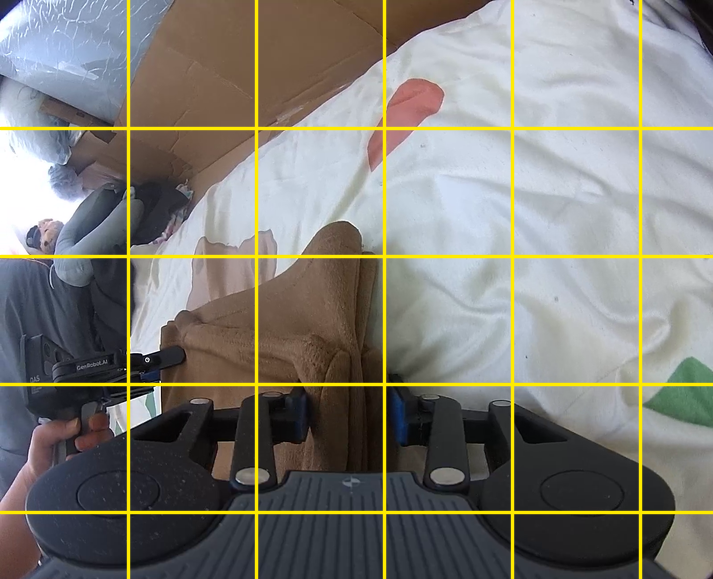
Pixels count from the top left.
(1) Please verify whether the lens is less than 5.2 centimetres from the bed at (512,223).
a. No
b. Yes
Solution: a
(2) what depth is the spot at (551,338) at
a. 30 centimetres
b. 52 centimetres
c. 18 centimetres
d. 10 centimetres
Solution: d
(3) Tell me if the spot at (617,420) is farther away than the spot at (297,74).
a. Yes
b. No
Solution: b
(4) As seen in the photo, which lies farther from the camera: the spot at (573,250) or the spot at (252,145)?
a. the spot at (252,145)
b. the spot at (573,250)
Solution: a
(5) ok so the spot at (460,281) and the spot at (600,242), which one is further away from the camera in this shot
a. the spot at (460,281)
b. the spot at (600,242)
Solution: a
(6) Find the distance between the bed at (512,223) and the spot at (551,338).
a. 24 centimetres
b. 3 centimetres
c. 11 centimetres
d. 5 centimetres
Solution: d
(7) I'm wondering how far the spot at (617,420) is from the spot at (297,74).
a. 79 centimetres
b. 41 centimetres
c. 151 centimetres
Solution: b
